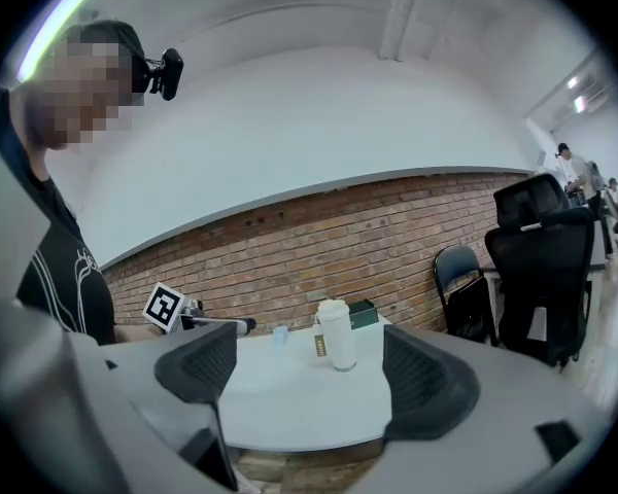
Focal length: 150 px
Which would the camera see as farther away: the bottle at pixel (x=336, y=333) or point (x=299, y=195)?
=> Point (x=299, y=195).
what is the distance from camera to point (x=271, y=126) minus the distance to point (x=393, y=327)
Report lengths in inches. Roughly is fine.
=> Depth difference is 26 inches.
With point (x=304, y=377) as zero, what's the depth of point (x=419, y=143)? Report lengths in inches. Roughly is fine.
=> By about 12 inches.
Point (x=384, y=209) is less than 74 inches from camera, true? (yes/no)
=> yes
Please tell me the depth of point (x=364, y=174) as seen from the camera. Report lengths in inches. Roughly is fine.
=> 27 inches.
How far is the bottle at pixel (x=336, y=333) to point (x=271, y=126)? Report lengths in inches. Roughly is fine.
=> Straight line: 41 inches.
